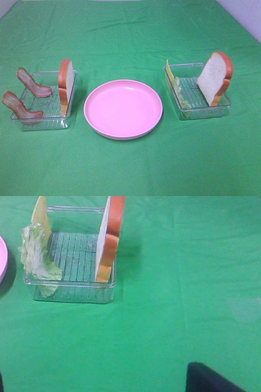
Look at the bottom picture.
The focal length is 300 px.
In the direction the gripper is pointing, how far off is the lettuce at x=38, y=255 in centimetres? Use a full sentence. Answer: The forward offset of the lettuce at x=38, y=255 from the gripper's fingertips along the tool axis is 37.8 cm.
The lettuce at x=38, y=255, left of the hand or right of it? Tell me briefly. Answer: The lettuce at x=38, y=255 is positioned to the gripper's left.
